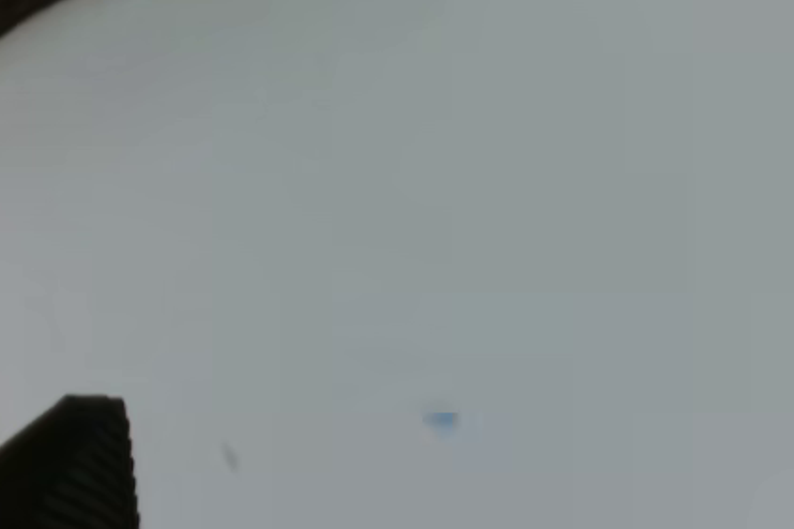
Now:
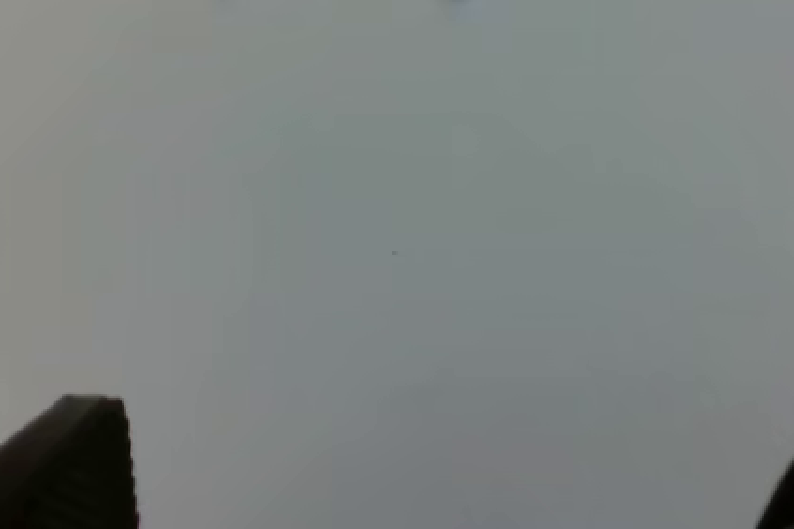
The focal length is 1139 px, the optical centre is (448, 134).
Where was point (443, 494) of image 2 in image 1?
out of view
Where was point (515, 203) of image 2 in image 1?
out of view
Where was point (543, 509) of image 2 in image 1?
out of view
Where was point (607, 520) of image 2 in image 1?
out of view
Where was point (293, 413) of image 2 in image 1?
out of view
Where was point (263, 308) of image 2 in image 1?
out of view
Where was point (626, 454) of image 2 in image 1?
out of view
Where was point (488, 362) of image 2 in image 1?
out of view
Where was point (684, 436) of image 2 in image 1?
out of view
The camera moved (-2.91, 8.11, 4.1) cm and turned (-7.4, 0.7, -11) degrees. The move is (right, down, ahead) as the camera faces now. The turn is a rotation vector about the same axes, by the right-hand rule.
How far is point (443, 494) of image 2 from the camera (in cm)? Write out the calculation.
Same point in image 1: out of view, so can't triangulate
Estimated depth ≈ 31.0 cm
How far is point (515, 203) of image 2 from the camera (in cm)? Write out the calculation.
Same point in image 1: out of view, so can't triangulate
Estimated depth ≈ 33.6 cm
